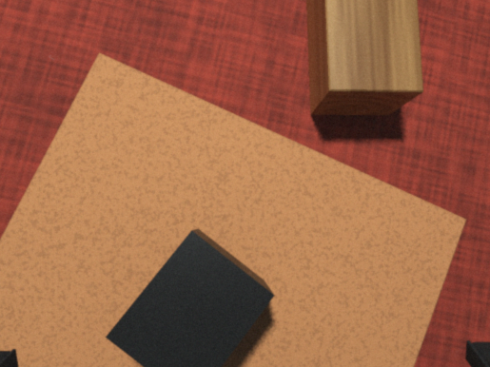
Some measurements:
Q1. Fingertips to the box at (256, 204): how far in millimetres?
A1. 100

Q2. I want to know how far the block at (362, 17) is from the camera. Measure in millimetres.
A2. 201

Q3. For alignment with the block at (191, 315), would you move the gripper left or right?
A3. left

Q4. Is the point at (201, 309) on the gripper's line, within 37mm? (yes/no)
A4. Yes.

Q5. Please report the left/right offset of the block at (362, 17) from the gripper. Measure in millimetres. Count left as positive.
A5. -49

Q6. In the wrist camera, up or down from the end effector centerline, how far is the block at (362, 17) in millimetres? Use signs: + is up.
A6. +93

Q7. Is the point at (169, 129) less than 60mm from where the fingers end? (yes/no)
A7. No.

